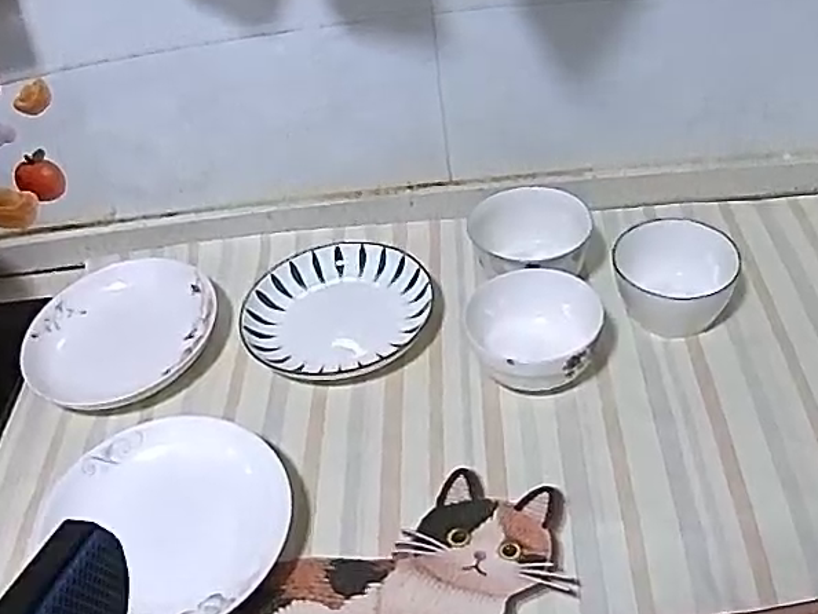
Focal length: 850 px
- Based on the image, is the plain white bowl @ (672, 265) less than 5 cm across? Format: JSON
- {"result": false}
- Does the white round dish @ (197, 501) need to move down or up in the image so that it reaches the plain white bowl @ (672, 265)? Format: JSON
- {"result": "up"}
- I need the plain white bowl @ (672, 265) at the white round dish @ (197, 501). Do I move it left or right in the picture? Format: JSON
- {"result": "left"}
